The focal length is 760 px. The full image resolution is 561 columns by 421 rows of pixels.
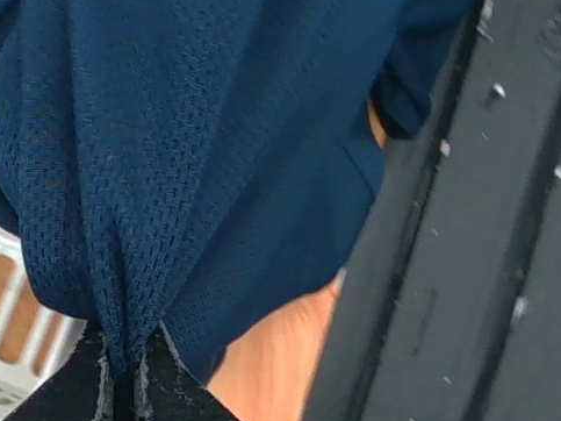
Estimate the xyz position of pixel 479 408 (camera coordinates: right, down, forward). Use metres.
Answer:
(0.104, 0.107, 0.431)

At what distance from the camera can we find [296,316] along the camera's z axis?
1.430ft

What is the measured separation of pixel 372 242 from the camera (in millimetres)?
443

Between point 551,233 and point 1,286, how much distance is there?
1.019 feet

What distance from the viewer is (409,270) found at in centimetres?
44.0

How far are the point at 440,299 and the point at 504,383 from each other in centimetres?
5.5

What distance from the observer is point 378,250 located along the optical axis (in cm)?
44.3

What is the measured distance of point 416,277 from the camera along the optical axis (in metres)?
0.439

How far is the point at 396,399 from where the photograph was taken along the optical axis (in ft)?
1.411

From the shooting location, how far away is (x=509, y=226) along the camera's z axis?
44.5 centimetres

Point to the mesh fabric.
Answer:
(214, 29)

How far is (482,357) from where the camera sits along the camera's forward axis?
43.5cm

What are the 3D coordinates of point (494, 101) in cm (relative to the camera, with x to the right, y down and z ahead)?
(11.6, -6.1, 45.6)
